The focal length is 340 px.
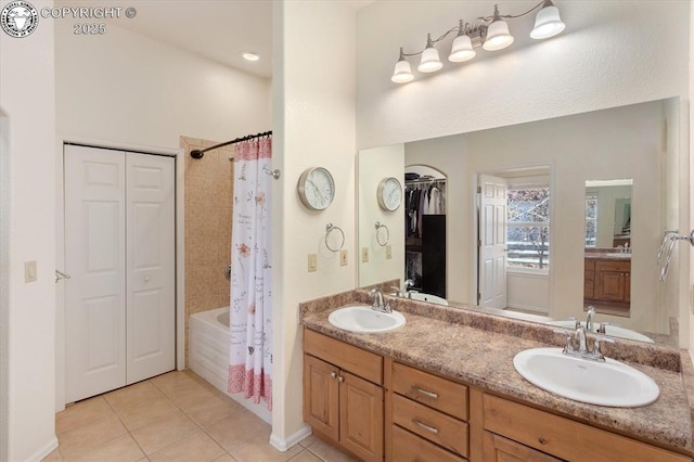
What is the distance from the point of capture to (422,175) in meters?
2.26

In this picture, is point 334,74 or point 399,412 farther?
point 334,74

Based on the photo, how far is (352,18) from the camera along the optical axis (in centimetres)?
251

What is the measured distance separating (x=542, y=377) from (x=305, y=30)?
2.31m

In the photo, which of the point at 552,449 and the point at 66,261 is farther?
the point at 66,261

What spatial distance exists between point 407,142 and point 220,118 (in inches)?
85.2

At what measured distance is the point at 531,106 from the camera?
177cm

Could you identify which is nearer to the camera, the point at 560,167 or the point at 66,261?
the point at 560,167

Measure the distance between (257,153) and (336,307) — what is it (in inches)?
49.3

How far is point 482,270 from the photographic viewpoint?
2.02 metres

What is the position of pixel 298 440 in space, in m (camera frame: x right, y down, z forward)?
(-0.31, 1.36, 2.20)

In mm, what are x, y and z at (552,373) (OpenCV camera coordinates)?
(899, 624, 1481)

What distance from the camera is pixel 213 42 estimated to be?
3.06m

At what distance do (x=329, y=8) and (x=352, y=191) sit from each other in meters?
1.26

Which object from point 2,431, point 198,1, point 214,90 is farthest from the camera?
point 214,90

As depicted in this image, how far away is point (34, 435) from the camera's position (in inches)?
78.4

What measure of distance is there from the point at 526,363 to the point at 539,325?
359 millimetres

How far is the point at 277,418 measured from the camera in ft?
7.11

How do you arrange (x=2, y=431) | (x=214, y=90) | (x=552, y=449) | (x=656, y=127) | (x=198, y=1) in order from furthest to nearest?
(x=214, y=90), (x=198, y=1), (x=2, y=431), (x=656, y=127), (x=552, y=449)

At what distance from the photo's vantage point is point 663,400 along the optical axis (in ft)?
3.83

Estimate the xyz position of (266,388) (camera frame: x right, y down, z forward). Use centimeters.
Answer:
(-57, 111, 239)

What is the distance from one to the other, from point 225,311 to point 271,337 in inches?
48.7

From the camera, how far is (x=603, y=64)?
61.6 inches
